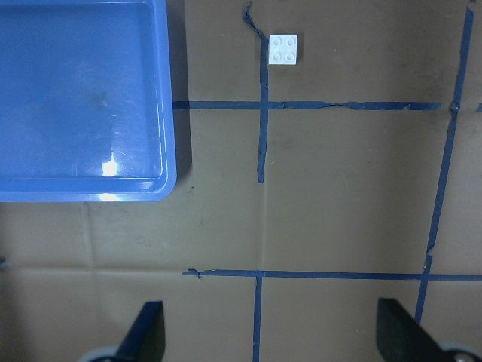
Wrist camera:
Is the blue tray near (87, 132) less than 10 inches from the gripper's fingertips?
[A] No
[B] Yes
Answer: [A] No
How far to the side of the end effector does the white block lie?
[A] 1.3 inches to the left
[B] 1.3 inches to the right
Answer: [B] 1.3 inches to the right
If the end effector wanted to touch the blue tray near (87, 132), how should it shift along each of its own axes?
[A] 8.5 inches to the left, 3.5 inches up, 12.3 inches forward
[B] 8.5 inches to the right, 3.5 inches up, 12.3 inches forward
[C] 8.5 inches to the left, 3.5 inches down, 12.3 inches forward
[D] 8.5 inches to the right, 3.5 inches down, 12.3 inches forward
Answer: [A] 8.5 inches to the left, 3.5 inches up, 12.3 inches forward
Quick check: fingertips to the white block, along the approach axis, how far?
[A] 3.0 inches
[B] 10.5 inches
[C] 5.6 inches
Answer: [B] 10.5 inches
